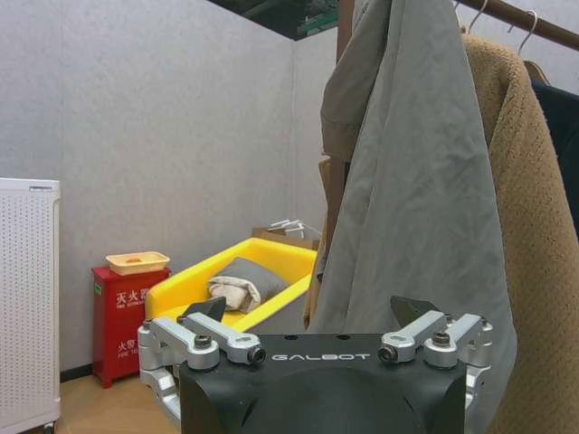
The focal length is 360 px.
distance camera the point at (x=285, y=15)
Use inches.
188.6 in, roughly.
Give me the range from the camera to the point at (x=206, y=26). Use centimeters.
211.0 cm, roughly.
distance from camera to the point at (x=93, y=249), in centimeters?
Approximately 184.2 cm.
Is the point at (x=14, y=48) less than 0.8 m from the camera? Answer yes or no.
No
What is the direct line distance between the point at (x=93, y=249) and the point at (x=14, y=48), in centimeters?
Estimated: 96.3 cm.
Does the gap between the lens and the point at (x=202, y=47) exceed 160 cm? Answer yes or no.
Yes
